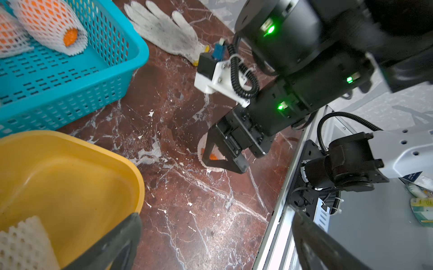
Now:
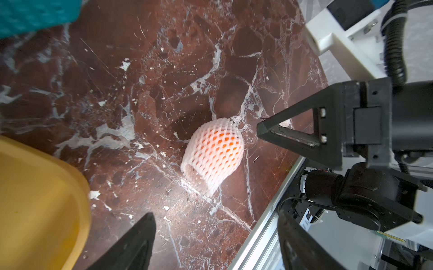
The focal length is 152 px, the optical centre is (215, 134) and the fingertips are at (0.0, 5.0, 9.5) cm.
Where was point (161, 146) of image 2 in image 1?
[179, 159]
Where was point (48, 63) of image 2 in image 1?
[111, 121]
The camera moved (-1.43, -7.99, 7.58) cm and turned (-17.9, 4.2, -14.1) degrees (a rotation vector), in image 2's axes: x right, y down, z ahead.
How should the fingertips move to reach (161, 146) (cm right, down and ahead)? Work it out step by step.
In image 1: (179, 159)
Lens distortion: small
Corrected for the turn = (179, 159) rotated by (17.9, -4.2, 14.1) degrees = (167, 100)
Disparity in y = 100 − 146 = -46 px
Pixels from centre = 100 − 134 = -34 px
Depth = (focal length × move down − pixels from centre × move ahead) ÷ disparity = (152 × (-7.99) − (-34) × 7.58) ÷ (-46) = (-1214.48 − (-257.72)) ÷ (-46) = -956.76 ÷ (-46) = 20.8 cm
Right of the camera = (x − centre x) × depth ÷ focal length = (161 − 215) × 20.8 ÷ 152 = -7.4 cm
Down from the camera = (y − centre y) × depth ÷ focal length = (146 − 134) × 20.8 ÷ 152 = 1.6 cm
Offset = (right, down, depth) − fingertips = (-7.4, 1.6, 20.8) − (0.0, 5.0, 9.5) = (-7.4, -3.4, 11.3) cm
Between the fingers? no
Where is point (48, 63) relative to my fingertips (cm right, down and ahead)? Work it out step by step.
In image 1: (111, 121)
Lens distortion: small
Corrected for the turn = (111, 121) rotated by (17.9, -4.2, 14.1) degrees = (94, 36)
Disparity in x = 94 − 48 = 46 px
Pixels from centre = 94 − 215 = -121 px
Depth = (focal length × move right − pixels from centre × move ahead) ÷ disparity = (152 × (-1.43) − (-121) × 7.58) ÷ 46 = (-217.36 − (-917.18)) ÷ 46 = 699.82 ÷ 46 = 15.2 cm
Right of the camera ≈ -16.8 cm
Down from the camera ≈ -6.7 cm
Offset = (right, down, depth) − fingertips = (-16.8, -6.7, 15.2) − (0.0, 5.0, 9.5) = (-16.8, -11.7, 5.7) cm
Between the fingers? no
